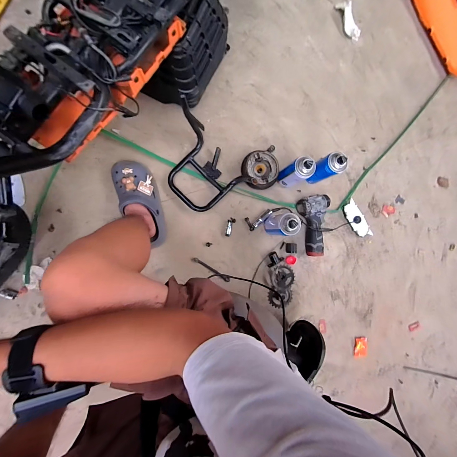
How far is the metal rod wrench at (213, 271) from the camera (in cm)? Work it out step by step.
Edge pixels: (191, 259), (229, 281)
Physical size parallel to the image plane ≈ 14.5 cm
Size in the image = √((229 − 191)² + (281 − 259)²) = 44 px
Focal length ≈ 230 px
Distance from the camera = focal length × physical size ÷ size in the image = 230 × 14.5 ÷ 44 = 75.8 cm
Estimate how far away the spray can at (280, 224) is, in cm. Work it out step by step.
Edge pixels: (263, 224), (301, 224)
Physical size parallel to the image plane ≈ 11.6 cm
Size in the image = 301 − 263 = 38 px
Distance from the camera = focal length × physical size ÷ size in the image = 230 × 11.6 ÷ 38 = 70.2 cm
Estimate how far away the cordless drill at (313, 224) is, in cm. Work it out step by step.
Edge pixels: (317, 194), (309, 256)
Physical size parallel to the image plane ≈ 21.3 cm
Size in the image = √((317 − 309)² + (256 − 194)²) = 63 px
Distance from the camera = focal length × physical size ÷ size in the image = 230 × 21.3 ÷ 63 = 77.8 cm
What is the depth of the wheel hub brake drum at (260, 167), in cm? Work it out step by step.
Edge pixels: (260, 150), (260, 189)
Physical size parallel to the image plane ≈ 13.1 cm
Size in the image = 189 − 150 = 39 px
Distance from the camera = focal length × physical size ÷ size in the image = 230 × 13.1 ÷ 39 = 77.3 cm
